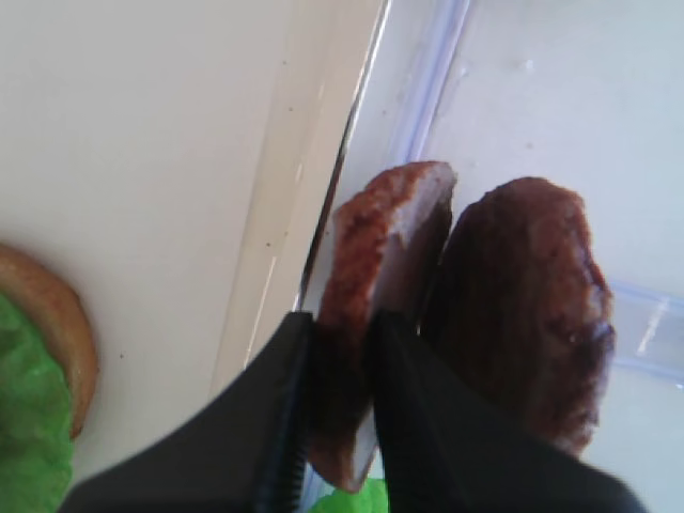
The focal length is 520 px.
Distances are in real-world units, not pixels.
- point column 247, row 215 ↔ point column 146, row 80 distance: 0.055 meters
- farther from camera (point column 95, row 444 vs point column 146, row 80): Point column 95, row 444
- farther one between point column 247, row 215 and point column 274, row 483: Point column 247, row 215
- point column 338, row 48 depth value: 0.175 meters
